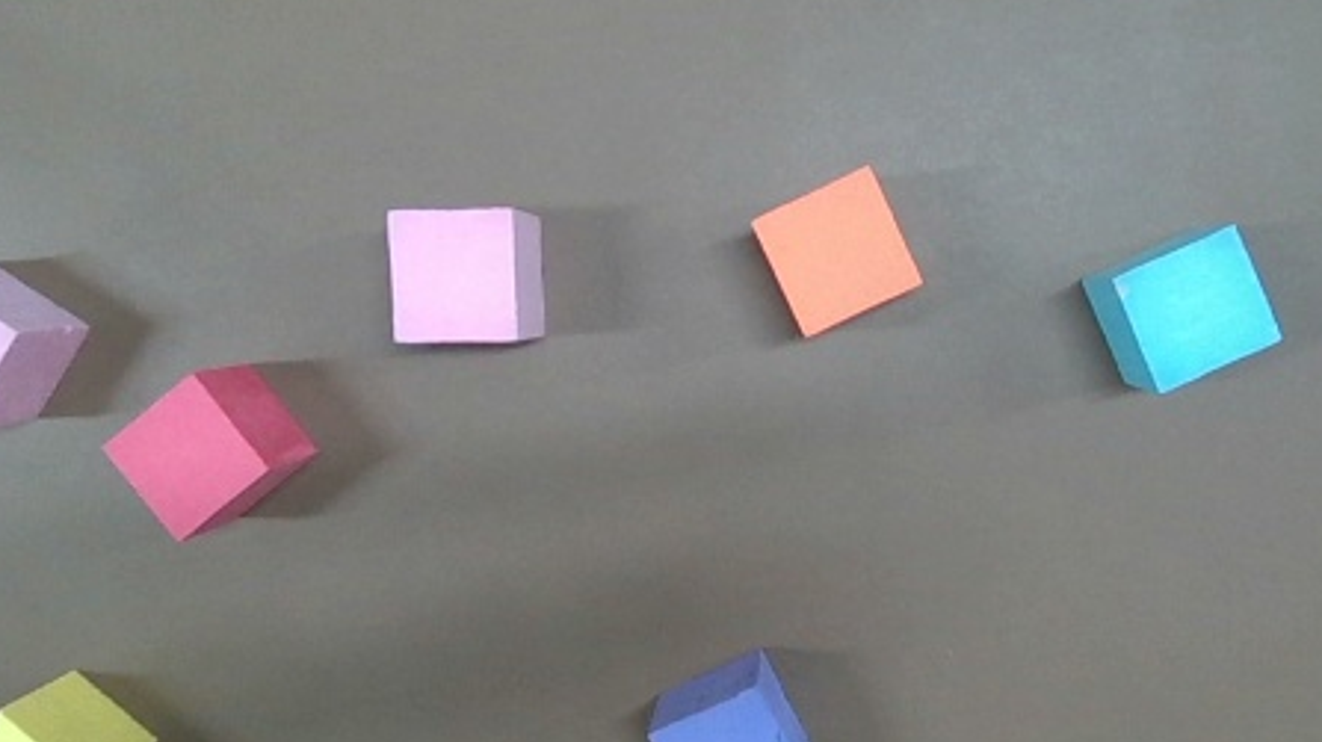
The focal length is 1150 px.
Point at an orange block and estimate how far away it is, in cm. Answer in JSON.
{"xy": [838, 255], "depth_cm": 52.0}
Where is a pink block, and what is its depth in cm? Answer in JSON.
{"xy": [220, 438], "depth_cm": 53.9}
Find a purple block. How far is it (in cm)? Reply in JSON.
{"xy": [726, 728], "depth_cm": 54.4}
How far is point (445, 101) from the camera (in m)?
0.582
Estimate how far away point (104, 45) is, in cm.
58.5
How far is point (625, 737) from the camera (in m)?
0.607
